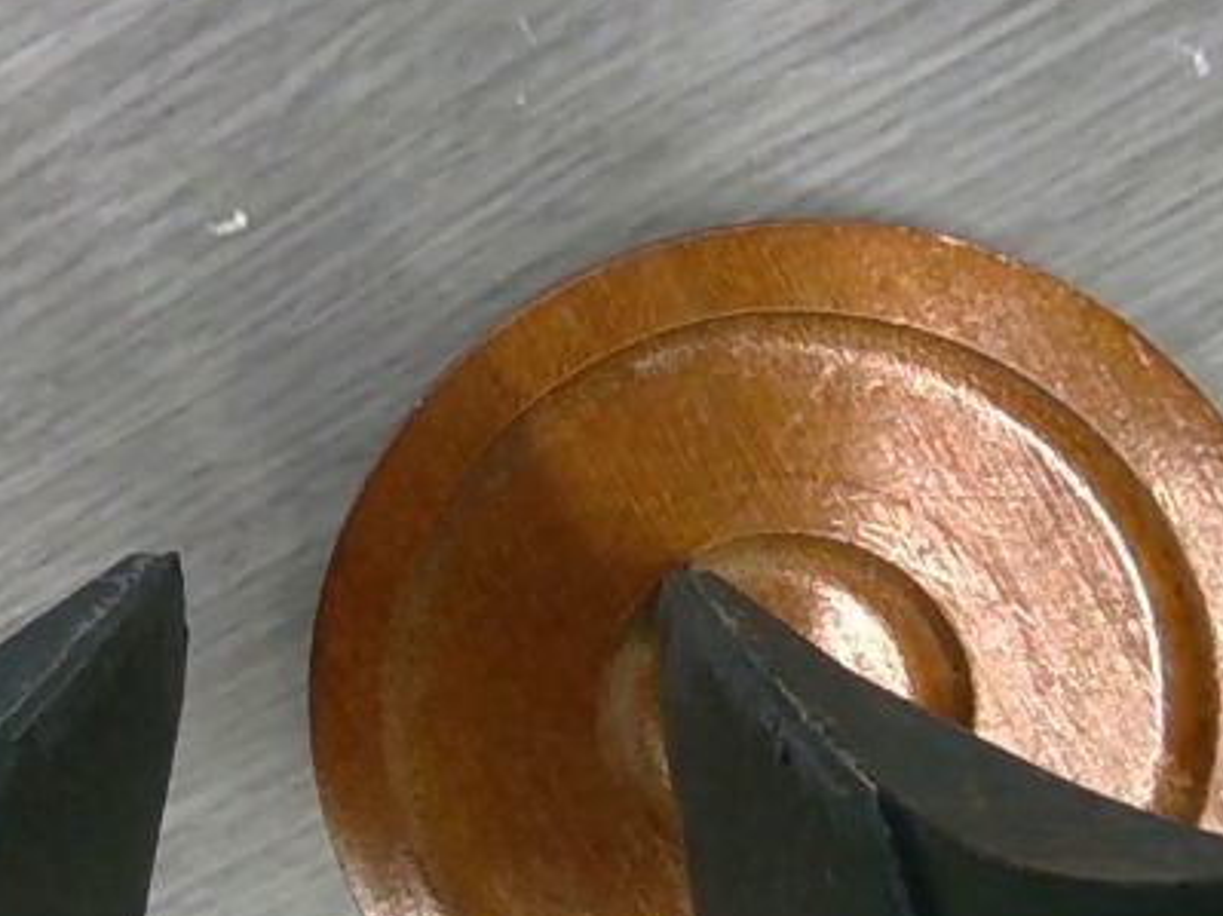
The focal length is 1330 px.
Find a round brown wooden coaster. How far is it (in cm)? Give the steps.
Pixel: (832, 408)
Opposite edges: (351, 877), (1210, 409)
Apparent span = sqrt((1210 - 351)**2 + (877 - 409)**2) = 978 px
True span ~ 10.9 cm
Distance from the camera = focal length * true span / apparent span = 1330 * 10.9 / 978 = 14.8 cm
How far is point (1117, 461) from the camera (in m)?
0.142
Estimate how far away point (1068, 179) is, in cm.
14.7
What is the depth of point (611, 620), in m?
0.151
